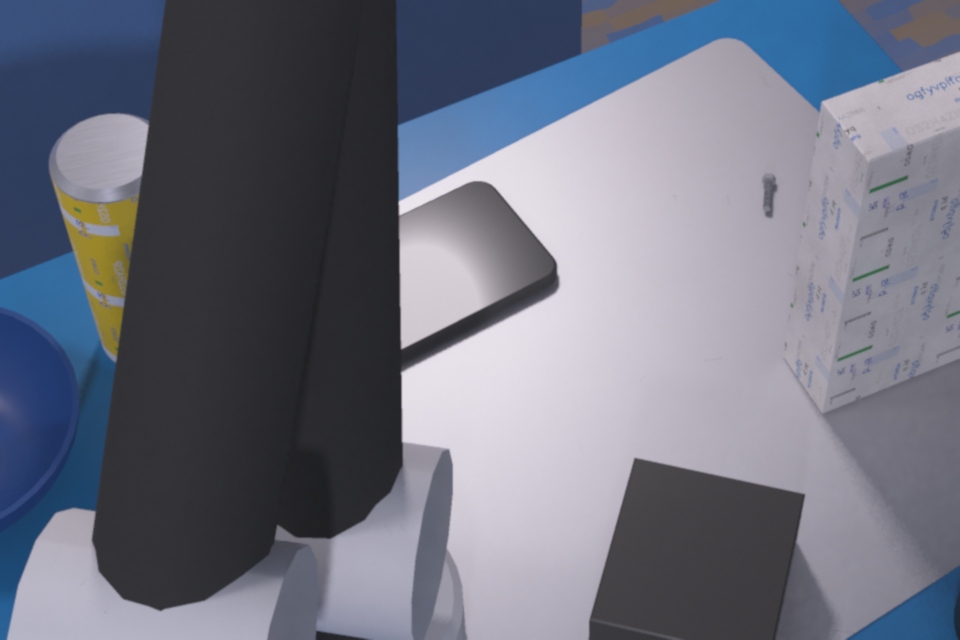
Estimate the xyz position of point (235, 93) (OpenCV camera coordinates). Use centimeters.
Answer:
(-7.4, -6.9, 59.9)

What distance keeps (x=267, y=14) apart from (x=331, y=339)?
5.69 inches

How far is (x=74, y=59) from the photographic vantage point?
130.4cm

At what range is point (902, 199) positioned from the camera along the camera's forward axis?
82.8cm

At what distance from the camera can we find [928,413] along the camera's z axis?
0.936 meters

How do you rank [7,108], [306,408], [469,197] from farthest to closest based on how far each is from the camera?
[7,108]
[469,197]
[306,408]

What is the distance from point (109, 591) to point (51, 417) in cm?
29.1

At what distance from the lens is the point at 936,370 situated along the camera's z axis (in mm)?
951

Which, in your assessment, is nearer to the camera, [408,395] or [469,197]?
[408,395]

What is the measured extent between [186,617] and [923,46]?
4.895 feet

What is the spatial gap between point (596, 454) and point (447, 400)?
7.8 centimetres

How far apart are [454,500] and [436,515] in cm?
12.2

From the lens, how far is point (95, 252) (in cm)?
89.0

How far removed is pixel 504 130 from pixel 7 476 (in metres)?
0.321

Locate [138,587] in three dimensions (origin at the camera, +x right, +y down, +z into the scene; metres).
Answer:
(-0.113, 0.088, 0.651)

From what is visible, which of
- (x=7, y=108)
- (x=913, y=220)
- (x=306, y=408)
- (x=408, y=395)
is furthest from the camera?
(x=7, y=108)

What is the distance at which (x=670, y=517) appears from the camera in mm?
858

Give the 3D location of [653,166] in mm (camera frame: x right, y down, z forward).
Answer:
(91, -81, 1037)

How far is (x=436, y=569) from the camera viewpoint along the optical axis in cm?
81.2

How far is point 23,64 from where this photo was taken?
1.287 metres

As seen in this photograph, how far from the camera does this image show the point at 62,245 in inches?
56.12

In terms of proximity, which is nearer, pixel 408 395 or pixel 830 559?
pixel 830 559

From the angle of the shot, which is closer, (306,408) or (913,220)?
(306,408)
